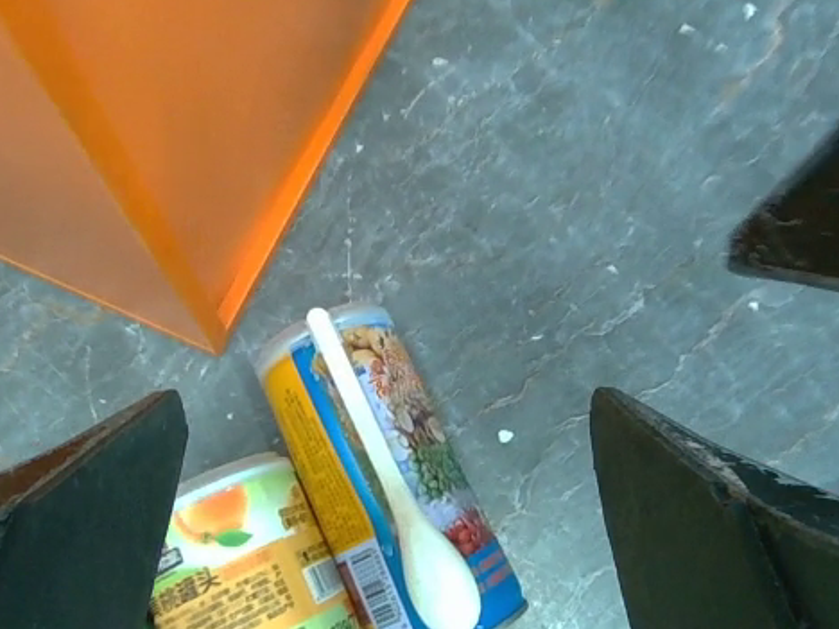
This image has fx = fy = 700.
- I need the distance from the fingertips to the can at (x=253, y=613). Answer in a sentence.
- The straight-line distance between the gripper tips and the can at (x=253, y=613) is 13.9 cm.
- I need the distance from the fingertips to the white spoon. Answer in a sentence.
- The straight-line distance between the gripper tips and the white spoon is 12.6 cm.
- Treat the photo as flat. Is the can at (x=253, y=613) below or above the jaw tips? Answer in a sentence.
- In the photo, the can at (x=253, y=613) is below the jaw tips.
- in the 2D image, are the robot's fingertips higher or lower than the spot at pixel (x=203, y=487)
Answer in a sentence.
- In the 2D image, the robot's fingertips appear higher than the spot at pixel (x=203, y=487).
